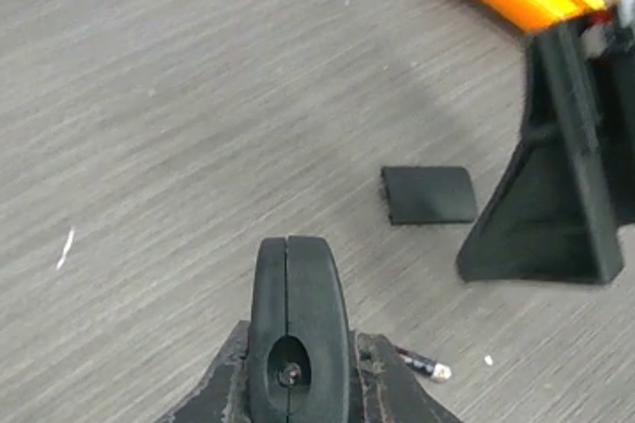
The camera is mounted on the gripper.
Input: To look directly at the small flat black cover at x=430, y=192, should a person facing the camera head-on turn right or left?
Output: left
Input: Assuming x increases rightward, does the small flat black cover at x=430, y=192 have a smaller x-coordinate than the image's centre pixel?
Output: no
